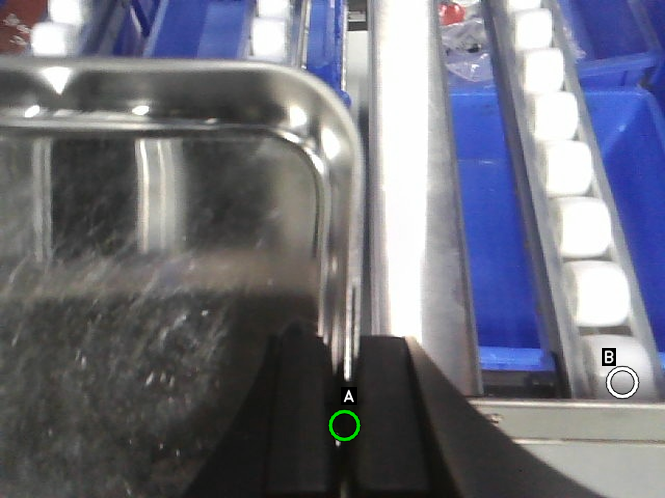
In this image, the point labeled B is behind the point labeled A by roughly 12.6cm.
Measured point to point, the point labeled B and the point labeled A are 17.7cm apart.
